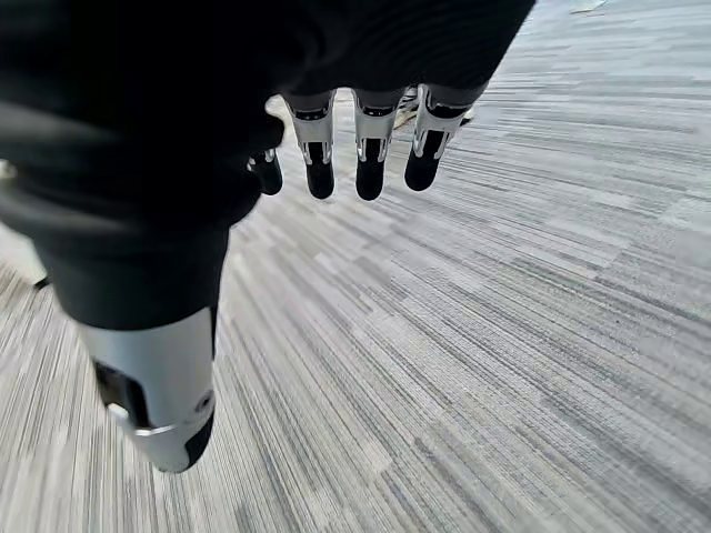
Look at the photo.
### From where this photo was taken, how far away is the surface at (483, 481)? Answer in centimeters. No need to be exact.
It's roughly 46 centimeters from the lens.

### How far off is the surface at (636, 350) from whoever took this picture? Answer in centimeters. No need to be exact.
51 centimeters, roughly.

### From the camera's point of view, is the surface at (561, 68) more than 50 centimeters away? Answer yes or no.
Yes

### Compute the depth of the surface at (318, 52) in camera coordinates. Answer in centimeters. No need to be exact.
It's 5 centimeters away.

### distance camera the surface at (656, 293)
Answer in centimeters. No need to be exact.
55 centimeters, roughly.

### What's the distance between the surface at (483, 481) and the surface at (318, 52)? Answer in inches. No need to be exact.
21 inches or so.

